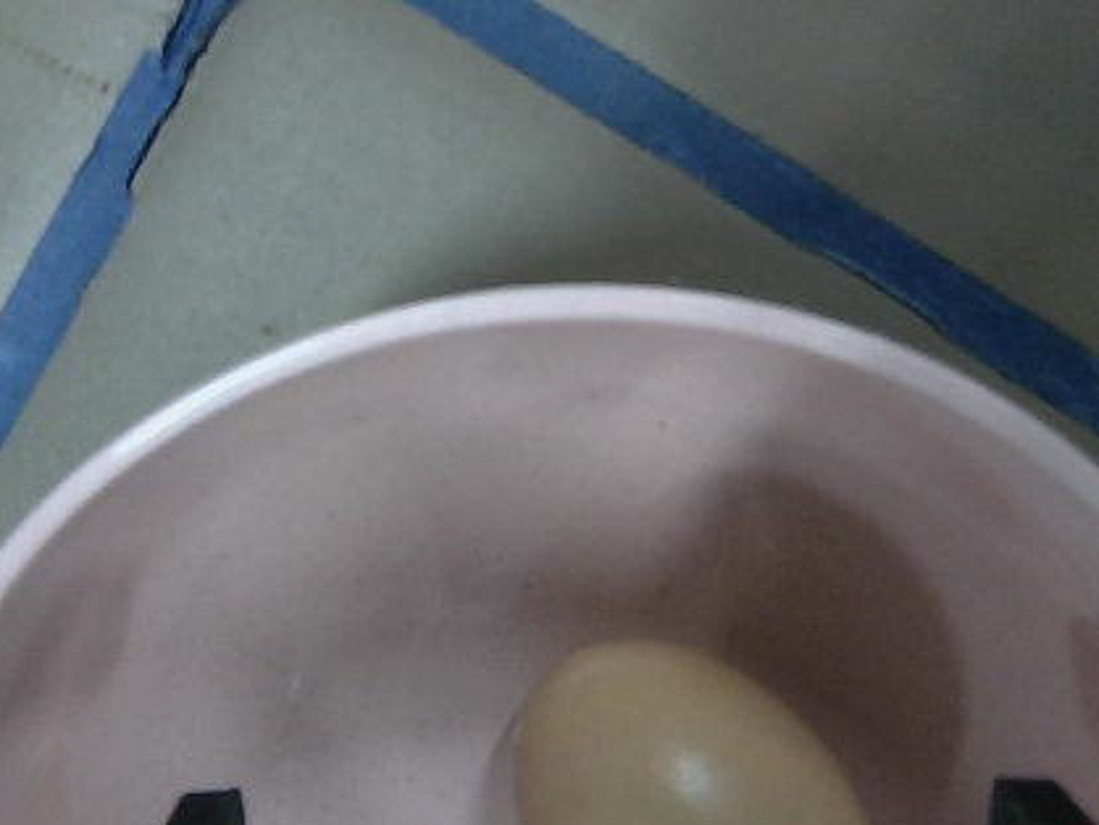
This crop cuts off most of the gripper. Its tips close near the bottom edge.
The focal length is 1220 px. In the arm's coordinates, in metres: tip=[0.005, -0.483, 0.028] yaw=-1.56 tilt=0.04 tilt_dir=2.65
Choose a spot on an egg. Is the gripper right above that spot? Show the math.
Egg: at (692, 823)
Going straight down, the gripper lands at: (608, 812)
Offset right in the picture ~ 0.011 m
Offset up in the picture ~ -0.001 m
Picture right, in the arm's axes = (cos(yaw), sin(yaw)) = (cos(-1.56), sin(-1.56)) = (0.011, -1.000)
Picture up, in the arm's axes = (-sin(yaw), cos(yaw)) = (1.000, 0.011)
Move = offset right * picture right + offset up * picture up = 0.011 * (0.011, -1.000) + (-0.001) * (1.000, 0.011) = (-0.001, -0.011) m
Target = tip + move = (0.005, -0.483) + (-0.001, -0.011) = (0.004, -0.494) m
Length of the move = sqrt((-0.001)**2 + (-0.011)**2) = 0.011 m
Lined up (within 0.02 m)? 0.011 < 0.02, so yes
